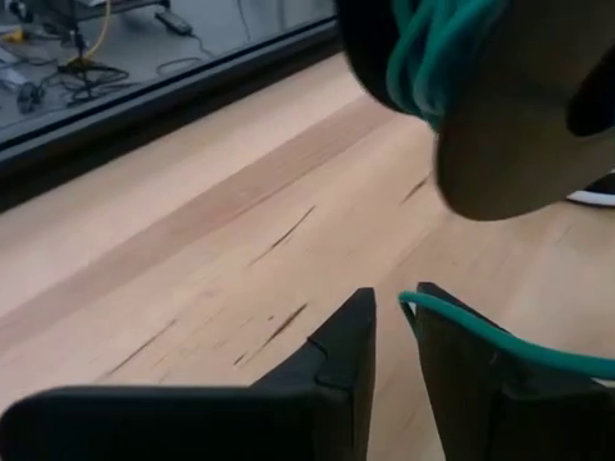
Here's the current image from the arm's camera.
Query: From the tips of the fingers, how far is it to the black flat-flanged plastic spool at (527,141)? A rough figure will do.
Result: 2in
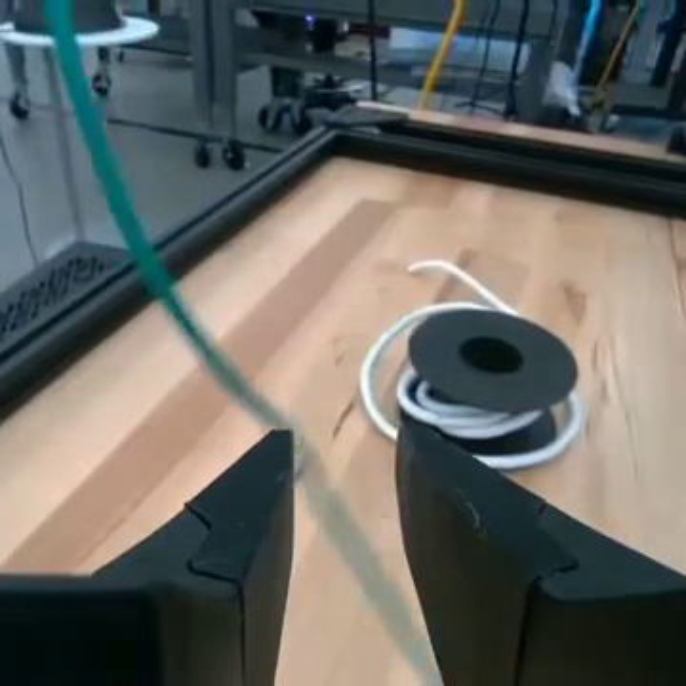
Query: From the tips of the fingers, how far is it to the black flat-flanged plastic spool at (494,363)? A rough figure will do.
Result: 7in
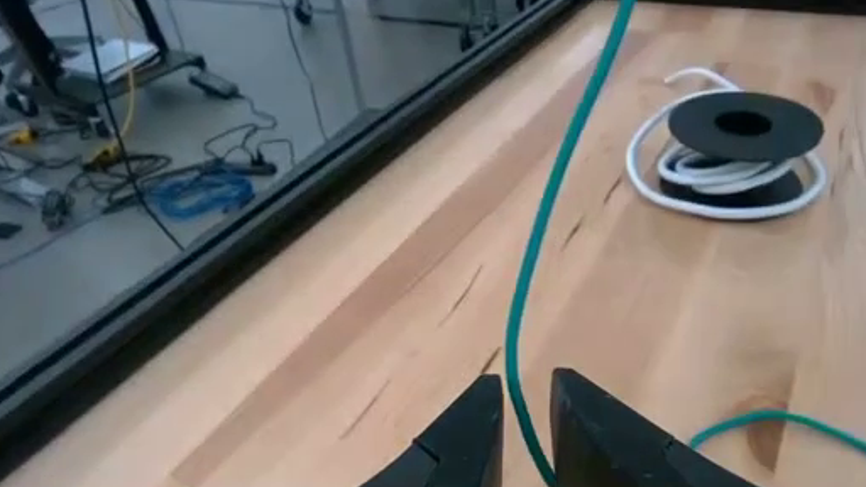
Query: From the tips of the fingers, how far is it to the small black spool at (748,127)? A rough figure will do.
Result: 9in
